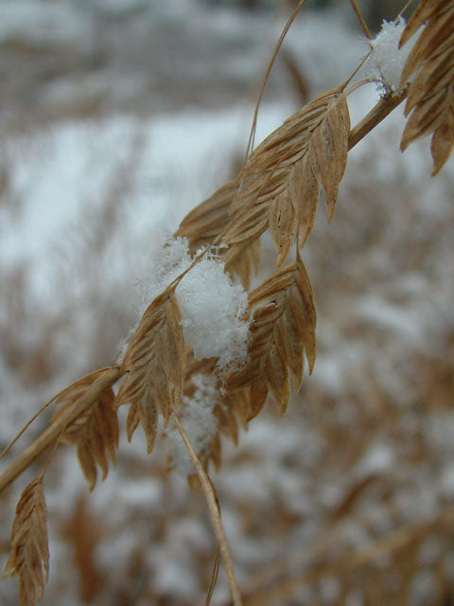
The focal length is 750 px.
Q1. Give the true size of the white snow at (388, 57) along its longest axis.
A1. 0.010 m

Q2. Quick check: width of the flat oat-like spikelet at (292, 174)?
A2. 0.013 m

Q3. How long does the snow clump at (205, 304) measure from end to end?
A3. 0.021 m

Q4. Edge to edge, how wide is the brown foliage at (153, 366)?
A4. 0.008 m

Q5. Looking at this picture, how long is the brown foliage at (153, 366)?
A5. 0.022 m

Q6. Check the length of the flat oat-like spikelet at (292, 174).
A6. 0.025 m

